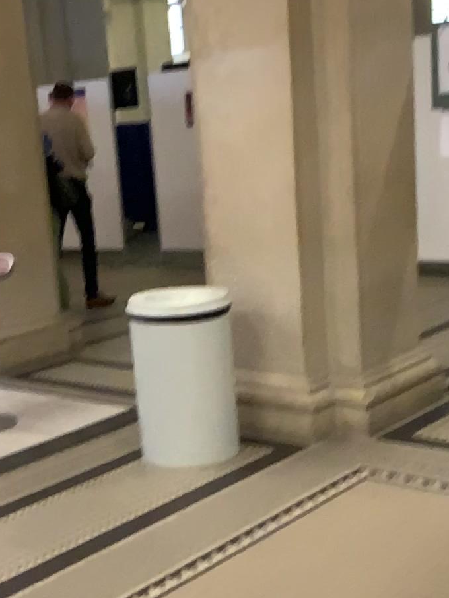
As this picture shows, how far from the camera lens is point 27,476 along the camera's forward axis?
182 inches

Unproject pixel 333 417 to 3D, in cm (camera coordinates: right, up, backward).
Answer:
(51, -55, -489)

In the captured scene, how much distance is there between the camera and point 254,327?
497 cm

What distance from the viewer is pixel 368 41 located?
4.75 metres

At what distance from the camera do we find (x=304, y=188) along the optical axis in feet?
15.5

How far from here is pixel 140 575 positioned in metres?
3.50

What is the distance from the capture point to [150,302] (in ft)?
15.0

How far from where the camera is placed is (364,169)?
481 centimetres

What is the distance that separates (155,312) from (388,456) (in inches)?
46.1

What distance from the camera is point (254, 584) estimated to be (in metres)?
3.37

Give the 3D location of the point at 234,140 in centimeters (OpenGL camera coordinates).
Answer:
(5, 71, -479)

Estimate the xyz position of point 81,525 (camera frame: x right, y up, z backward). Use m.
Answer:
(-0.55, -0.87, -3.99)

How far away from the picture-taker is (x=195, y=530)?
3.86m
